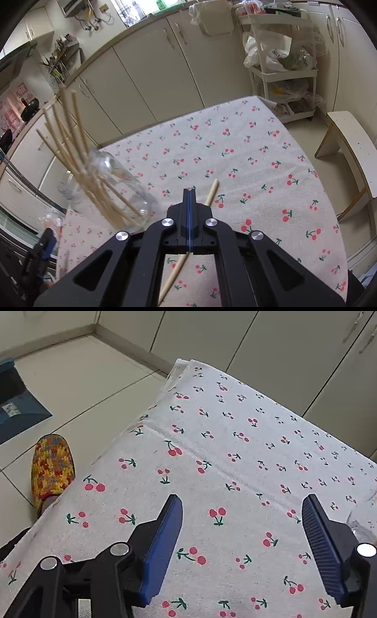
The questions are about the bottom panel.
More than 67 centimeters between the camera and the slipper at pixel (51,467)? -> no
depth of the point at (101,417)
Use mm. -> about 853 millimeters
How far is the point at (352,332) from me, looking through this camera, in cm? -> about 69.1 centimeters
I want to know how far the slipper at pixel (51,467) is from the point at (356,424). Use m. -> about 1.055 meters
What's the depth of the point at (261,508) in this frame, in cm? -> about 21.2 centimeters
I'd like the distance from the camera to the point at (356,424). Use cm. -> about 87.0 centimeters
